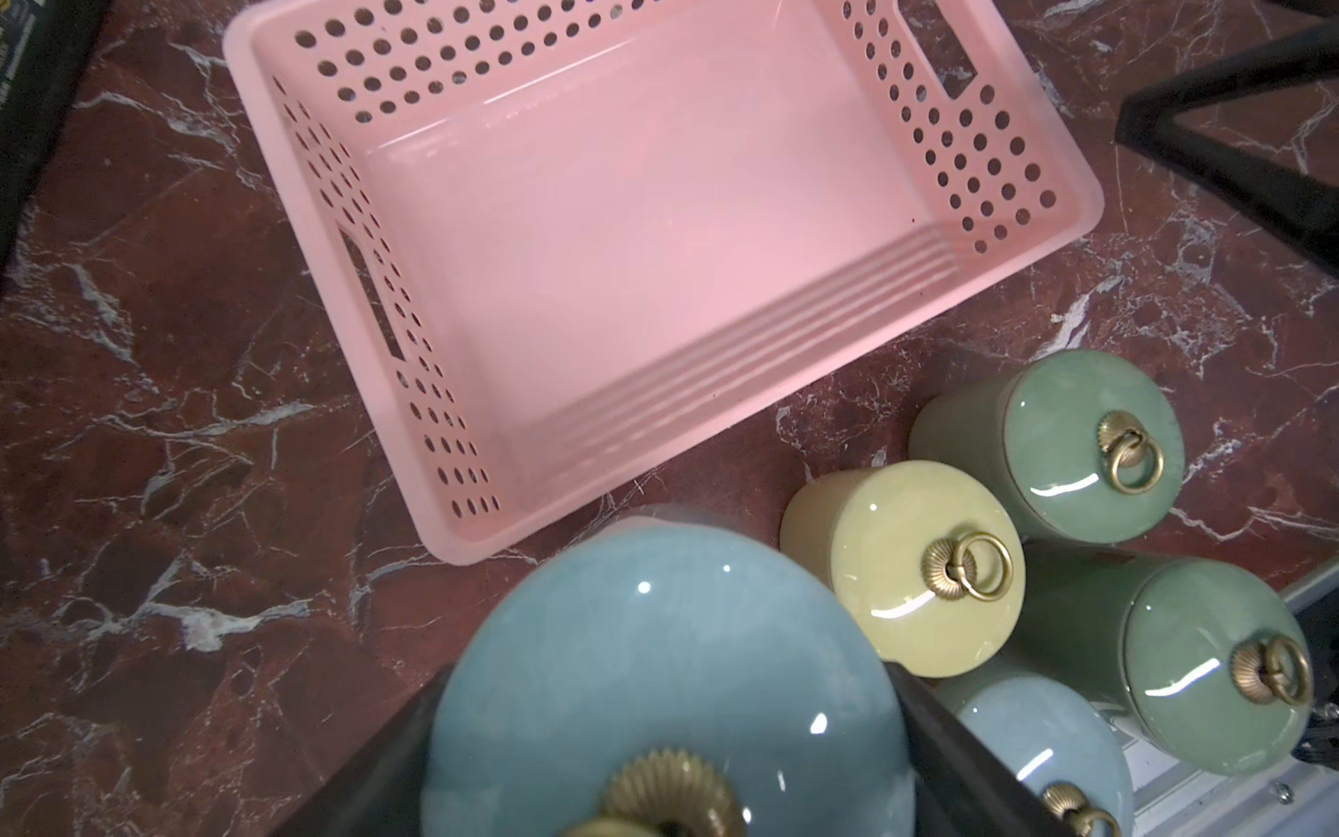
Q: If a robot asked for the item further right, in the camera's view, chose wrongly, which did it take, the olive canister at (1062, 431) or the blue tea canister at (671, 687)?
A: the blue tea canister
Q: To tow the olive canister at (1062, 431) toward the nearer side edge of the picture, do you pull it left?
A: no
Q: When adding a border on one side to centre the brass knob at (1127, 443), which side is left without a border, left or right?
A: left
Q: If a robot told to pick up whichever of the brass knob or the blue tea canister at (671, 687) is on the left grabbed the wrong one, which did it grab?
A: the brass knob
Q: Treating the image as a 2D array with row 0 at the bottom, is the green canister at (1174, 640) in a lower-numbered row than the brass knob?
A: yes
